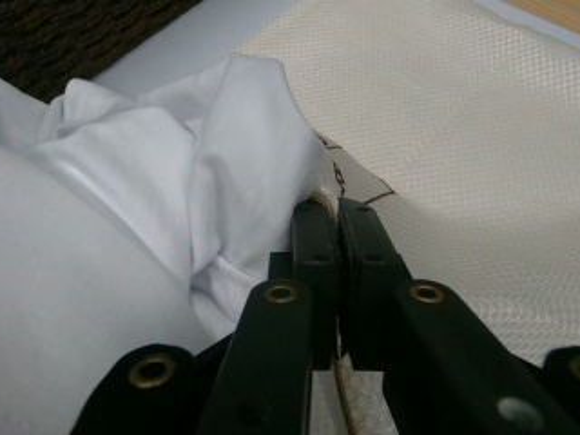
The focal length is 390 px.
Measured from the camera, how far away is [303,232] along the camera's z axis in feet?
0.31

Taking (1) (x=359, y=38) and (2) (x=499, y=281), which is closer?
(2) (x=499, y=281)

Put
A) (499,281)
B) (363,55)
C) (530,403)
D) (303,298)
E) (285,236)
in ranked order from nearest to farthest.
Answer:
(530,403), (303,298), (285,236), (499,281), (363,55)

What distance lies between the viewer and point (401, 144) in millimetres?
234

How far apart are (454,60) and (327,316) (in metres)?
0.24

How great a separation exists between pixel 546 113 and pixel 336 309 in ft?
0.79

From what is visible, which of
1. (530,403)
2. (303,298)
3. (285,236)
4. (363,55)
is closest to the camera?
(530,403)

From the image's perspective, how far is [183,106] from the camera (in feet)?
0.57

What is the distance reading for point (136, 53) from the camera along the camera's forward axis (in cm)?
28.8

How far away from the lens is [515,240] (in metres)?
0.21

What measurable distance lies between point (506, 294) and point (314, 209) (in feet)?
0.46

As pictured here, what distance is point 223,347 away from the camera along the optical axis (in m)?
0.07

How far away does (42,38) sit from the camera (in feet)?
0.78

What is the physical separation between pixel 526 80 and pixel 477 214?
0.10m

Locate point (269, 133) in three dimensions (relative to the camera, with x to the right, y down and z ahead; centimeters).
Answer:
(-0.7, -2.9, 13.4)

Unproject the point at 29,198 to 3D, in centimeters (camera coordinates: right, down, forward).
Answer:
(-10.9, -0.8, 16.5)

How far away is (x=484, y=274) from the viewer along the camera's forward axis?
0.20m

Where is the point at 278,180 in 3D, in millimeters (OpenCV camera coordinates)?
(-4, -12, 125)

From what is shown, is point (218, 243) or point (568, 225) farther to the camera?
point (568, 225)

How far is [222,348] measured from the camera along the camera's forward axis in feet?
0.22

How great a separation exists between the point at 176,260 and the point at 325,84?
0.16m

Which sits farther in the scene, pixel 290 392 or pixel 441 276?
pixel 441 276

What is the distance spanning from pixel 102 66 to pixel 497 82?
26.9cm
